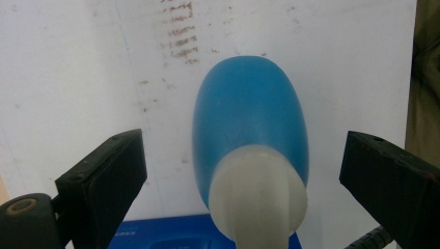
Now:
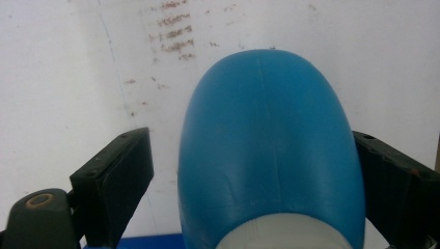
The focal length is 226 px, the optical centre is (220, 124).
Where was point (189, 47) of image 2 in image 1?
[194, 53]
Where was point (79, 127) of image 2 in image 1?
[99, 121]
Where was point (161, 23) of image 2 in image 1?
[171, 33]
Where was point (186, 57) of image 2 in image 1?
[191, 62]
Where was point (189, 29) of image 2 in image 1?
[194, 38]
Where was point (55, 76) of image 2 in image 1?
[80, 77]
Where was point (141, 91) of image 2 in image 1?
[153, 90]
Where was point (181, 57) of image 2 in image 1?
[187, 62]
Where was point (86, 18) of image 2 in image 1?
[108, 29]
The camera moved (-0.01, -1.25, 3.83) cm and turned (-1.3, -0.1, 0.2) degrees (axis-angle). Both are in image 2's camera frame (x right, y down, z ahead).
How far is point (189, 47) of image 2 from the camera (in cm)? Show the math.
Match in image 1: (194, 53)
Lens distortion: small
With the camera's turn undone = (194, 53) rotated by (1.3, 0.1, -0.2) degrees = (194, 47)
Disparity in x = 194 - 189 = 5 px, too small to triangulate
Depth ≈ 20.3 cm
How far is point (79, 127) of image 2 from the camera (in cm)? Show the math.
Match in image 1: (99, 121)
Lens distortion: small
With the camera's turn undone = (99, 121) rotated by (1.3, 0.1, -0.2) degrees = (99, 116)
Disparity in x = 99 - 79 = 20 px
Pixels from centre = 99 - 220 = -121 px
Depth = (focal length × move right - pixels from centre × move ahead) / disparity = (226 × (-0.01) - (-121) × 3.83) / 20 = (-2.26 - (-463.43)) / 20 = 461.17 / 20 = 23.1 cm
